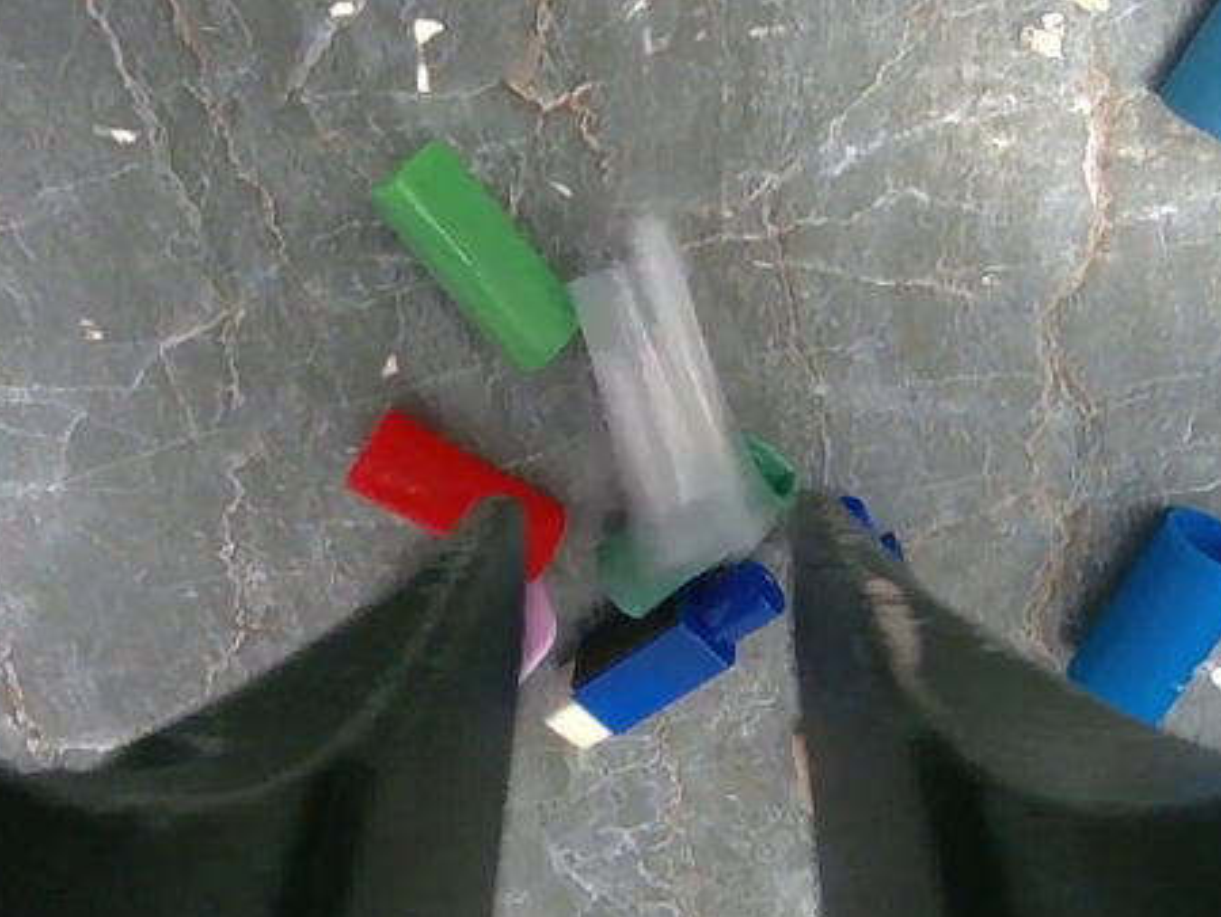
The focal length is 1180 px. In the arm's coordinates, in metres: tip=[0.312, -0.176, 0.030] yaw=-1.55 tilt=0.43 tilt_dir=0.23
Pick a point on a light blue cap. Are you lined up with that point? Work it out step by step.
Light blue cap: at (1165, 611)
Going straight down, the gripper lands at: (662, 485)
Offset right in the picture ≈ 0.070 m
Offset up in the picture ≈ -0.019 m
Picture right, in the arm's axes = (cos(yaw), sin(yaw)) = (cos(-1.55), sin(-1.55)) = (0.021, -1.000)
Picture up, in the arm's axes = (-sin(yaw), cos(yaw)) = (1.000, 0.021)
Move = offset right · picture right + offset up · picture up = 0.070 · (0.021, -1.000) + (-0.019) · (1.000, 0.021) = (-0.018, -0.070) m
New position = tip + move = (0.312, -0.176) + (-0.018, -0.070) = (0.294, -0.246) m
Length of the move = √((-0.018)² + (-0.070)²) = 0.072 m
Lined up (within 0.02 m)? 0.072 ≥ 0.02, so no
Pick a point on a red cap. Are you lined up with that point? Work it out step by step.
Red cap: at (440, 481)
Going straight down, the gripper lands at: (662, 485)
Offset right in the picture ≈ -0.031 m
Offset up in the picture ≈ -0.004 m
Picture right, in the arm's axes = (cos(yaw), sin(yaw)) = (cos(-1.55), sin(-1.55)) = (0.021, -1.000)
Picture up, in the arm's axes = (-sin(yaw), cos(yaw)) = (1.000, 0.021)
Move = offset right · picture right + offset up · picture up = -0.031 · (0.021, -1.000) + (-0.004) · (1.000, 0.021) = (-0.005, 0.031) m
New position = tip + move = (0.312, -0.176) + (-0.005, 0.031) = (0.307, -0.145) m
Length of the move = √((-0.005)² + 0.031²) = 0.031 m
Lined up (within 0.02 m)? 0.031 ≥ 0.02, so no
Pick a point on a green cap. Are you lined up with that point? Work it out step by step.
Green cap: at (476, 253)
Going straight down, the gripper lands at: (662, 485)
Offset right in the picture ≈ -0.023 m
Offset up in the picture ≈ 0.030 m
Picture right, in the arm's axes = (cos(yaw), sin(yaw)) = (cos(-1.55), sin(-1.55)) = (0.021, -1.000)
Picture up, in the arm's axes = (-sin(yaw), cos(yaw)) = (1.000, 0.021)
Move = offset right · picture right + offset up · picture up = -0.023 · (0.021, -1.000) + 0.030 · (1.000, 0.021) = (0.030, 0.024) m
New position = tip + move = (0.312, -0.176) + (0.030, 0.024) = (0.342, -0.152) m
Length of the move = √(0.030² + 0.024²) = 0.038 m
Lined up (within 0.02 m)? 0.038 ≥ 0.02, so no
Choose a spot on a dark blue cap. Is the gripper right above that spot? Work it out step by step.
Dark blue cap: at (744, 600)
Going straight down, the gripper lands at: (662, 485)
Offset right in the picture ≈ 0.012 m
Offset up in the picture ≈ -0.022 m
Picture right, in the arm's axes = (cos(yaw), sin(yaw)) = (cos(-1.55), sin(-1.55)) = (0.021, -1.000)
Picture up, in the arm's axes = (-sin(yaw), cos(yaw)) = (1.000, 0.021)
Move = offset right · picture right + offset up · picture up = 0.012 · (0.021, -1.000) + (-0.022) · (1.000, 0.021) = (-0.022, -0.012) m
New position = tip + move = (0.312, -0.176) + (-0.022, -0.012) = (0.290, -0.188) m
Length of the move = √((-0.022)² + (-0.012)²) = 0.025 m
Lined up (within 0.02 m)? 0.025 ≥ 0.02, so no
